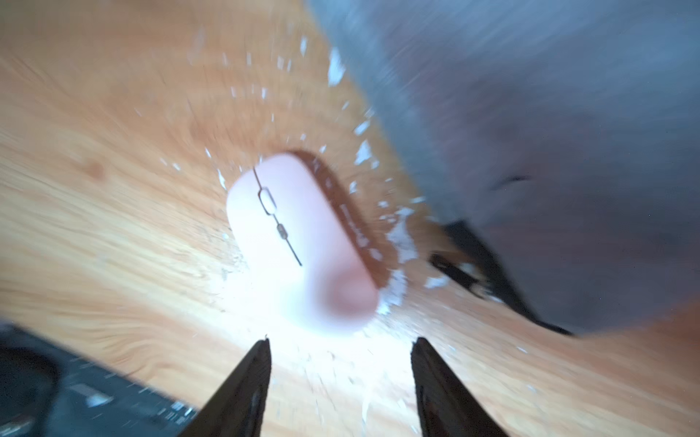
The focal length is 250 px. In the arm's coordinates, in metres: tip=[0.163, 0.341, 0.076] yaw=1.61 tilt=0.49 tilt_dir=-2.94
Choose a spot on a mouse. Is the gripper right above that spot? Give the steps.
Mouse: pixel (310, 270)
Going straight down, the gripper lands at: (353, 312)
Gap right in the picture ≈ -0.023 m
Gap up in the picture ≈ 0.024 m
Picture right, in the arm's axes = (cos(yaw), sin(yaw)) = (cos(1.61), sin(1.61)) = (-0.039, 0.999)
Picture up, in the arm's axes = (-sin(yaw), cos(yaw)) = (-0.999, -0.039)
Move = gap right × picture right + gap up × picture up = -0.023 × (-0.039, 0.999) + 0.024 × (-0.999, -0.039) = (-0.023, -0.024) m
Goal = tip + move = (0.163, 0.341) + (-0.023, -0.024) = (0.140, 0.317) m
Distance to move = √((-0.023)² + (-0.024)²) = 0.033 m
Lined up (within 0.02 m)? 0.033 ≥ 0.02, so no
